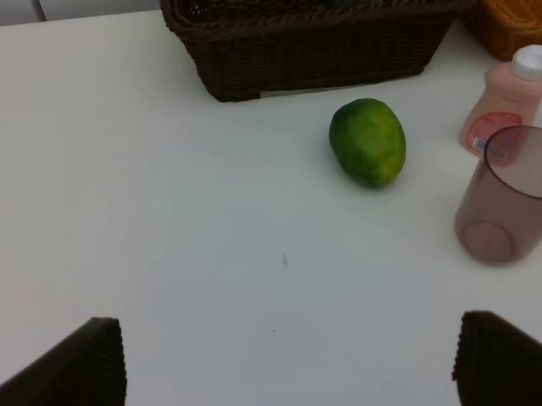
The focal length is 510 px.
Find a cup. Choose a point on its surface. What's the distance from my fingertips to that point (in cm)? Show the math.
Where the fingertips would meet: pixel (289, 331), depth ≈ 12.4 cm
Cup: pixel (500, 199), depth ≈ 36.4 cm
Ahead = object depth − fingertip depth = 36.4 − 12.4 = 24.0 cm
Right of the fingertips ≈ 15.5 cm
Down from the fingertips ≈ -3.5 cm
Distance = √(ahead² + right² + down²) = √(24.0² + 15.5² + (-3.5)²) = 28.8 cm
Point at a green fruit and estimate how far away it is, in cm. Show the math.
Position in the image: (368, 141)
Edges: (351, 102), (387, 184)
Apparent span = √((387 − 351)² + (184 − 102)²) = 90 px
Physical span ≈ 8.0 cm
Depth = focal length × physical span ÷ apparent span = 510 × 8.0 ÷ 90 = 45.3 cm
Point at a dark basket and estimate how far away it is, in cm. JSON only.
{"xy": [313, 42], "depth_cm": 48.1}
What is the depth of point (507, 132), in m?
0.380
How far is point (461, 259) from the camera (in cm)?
42.9
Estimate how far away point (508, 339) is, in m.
0.102
